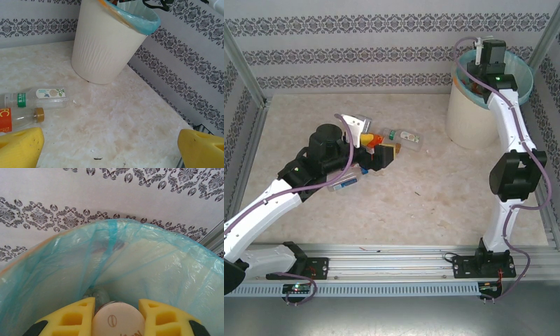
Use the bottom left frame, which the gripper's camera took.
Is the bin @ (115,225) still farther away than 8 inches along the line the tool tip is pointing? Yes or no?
no
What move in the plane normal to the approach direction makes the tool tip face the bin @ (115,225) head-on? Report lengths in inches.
right by 0.2 inches, up by 1.2 inches
